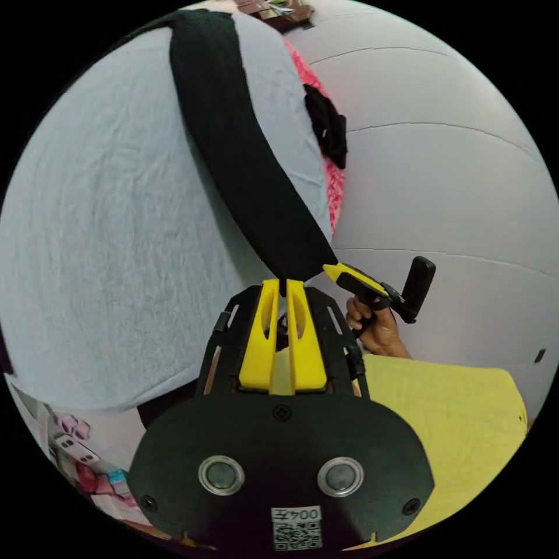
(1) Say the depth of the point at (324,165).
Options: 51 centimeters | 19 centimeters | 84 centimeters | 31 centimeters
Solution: 51 centimeters
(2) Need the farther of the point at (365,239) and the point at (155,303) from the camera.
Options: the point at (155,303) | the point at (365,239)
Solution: the point at (365,239)
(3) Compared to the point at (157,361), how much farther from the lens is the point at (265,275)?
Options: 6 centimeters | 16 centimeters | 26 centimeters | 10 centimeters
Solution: 16 centimeters
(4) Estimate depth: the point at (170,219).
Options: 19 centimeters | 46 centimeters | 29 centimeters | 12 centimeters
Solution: 19 centimeters
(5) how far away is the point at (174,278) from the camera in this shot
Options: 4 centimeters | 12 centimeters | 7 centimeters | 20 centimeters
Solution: 20 centimeters
